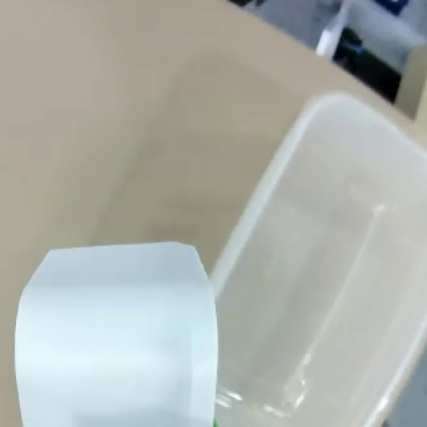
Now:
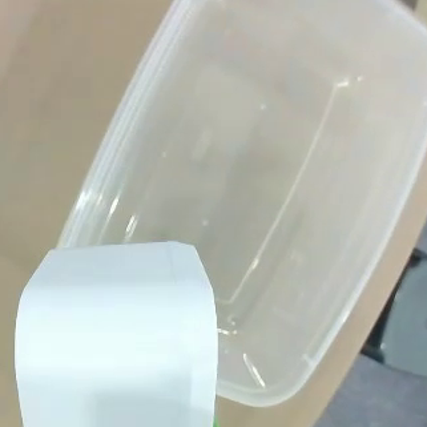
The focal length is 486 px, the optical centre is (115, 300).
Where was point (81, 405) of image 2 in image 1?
moved
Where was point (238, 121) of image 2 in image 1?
[301, 244]
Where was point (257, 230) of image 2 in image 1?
[310, 332]
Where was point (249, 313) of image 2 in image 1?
[300, 398]
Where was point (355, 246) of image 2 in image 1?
[390, 349]
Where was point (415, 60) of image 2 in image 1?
out of view
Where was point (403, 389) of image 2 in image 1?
out of view
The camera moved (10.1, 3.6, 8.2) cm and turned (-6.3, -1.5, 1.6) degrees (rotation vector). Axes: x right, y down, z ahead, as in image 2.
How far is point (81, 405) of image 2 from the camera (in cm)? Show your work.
In image 1: it moved, so can't triangulate
Depth by eye ≈ 10.5 cm
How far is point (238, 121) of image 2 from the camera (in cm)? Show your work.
In image 1: (301, 244)
Lens distortion: too large to triangulate
Depth by eye ≈ 39.3 cm
